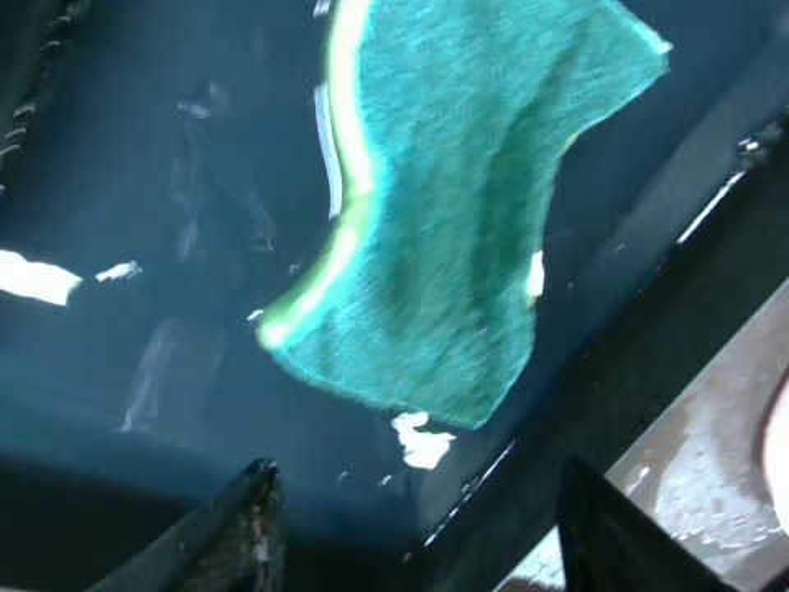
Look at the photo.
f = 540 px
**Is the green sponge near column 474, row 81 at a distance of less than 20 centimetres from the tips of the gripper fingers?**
Yep

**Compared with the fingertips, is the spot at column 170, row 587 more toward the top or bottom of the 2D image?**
Bottom

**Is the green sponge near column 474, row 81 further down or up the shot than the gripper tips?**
Up

